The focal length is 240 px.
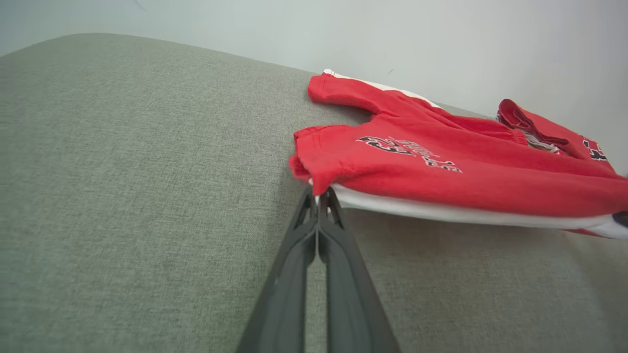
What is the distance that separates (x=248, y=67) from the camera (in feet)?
1.083

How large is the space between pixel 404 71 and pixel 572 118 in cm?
62.4

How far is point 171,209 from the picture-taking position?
0.489ft

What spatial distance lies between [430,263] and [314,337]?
0.100 meters

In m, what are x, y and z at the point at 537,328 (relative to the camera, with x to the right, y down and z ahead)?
(0.162, 0.113, 0.159)

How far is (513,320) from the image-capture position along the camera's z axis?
15.8cm

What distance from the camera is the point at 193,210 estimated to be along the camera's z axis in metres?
0.153

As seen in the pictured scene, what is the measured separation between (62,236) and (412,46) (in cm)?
64.9

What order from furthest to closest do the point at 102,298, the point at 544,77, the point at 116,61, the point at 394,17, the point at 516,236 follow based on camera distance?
1. the point at 544,77
2. the point at 394,17
3. the point at 116,61
4. the point at 516,236
5. the point at 102,298

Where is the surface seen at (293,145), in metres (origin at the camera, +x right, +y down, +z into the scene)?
(-0.017, -0.022, 0.217)

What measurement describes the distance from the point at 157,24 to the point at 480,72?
2.490 feet

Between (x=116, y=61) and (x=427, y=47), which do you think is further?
(x=427, y=47)

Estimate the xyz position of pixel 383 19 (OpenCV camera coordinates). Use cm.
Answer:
(15.5, -32.5, 50.6)

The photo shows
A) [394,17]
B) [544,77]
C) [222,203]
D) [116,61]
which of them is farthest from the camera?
[544,77]

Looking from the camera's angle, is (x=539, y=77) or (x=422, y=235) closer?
(x=422, y=235)

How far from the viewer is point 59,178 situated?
14.4 centimetres

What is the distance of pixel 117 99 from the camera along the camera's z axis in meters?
0.210

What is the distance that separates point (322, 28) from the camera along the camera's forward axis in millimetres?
506

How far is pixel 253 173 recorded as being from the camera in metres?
0.183

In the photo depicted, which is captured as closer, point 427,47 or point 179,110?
point 179,110

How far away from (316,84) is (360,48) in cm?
31.4

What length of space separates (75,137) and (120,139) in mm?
31

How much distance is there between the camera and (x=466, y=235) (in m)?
0.199
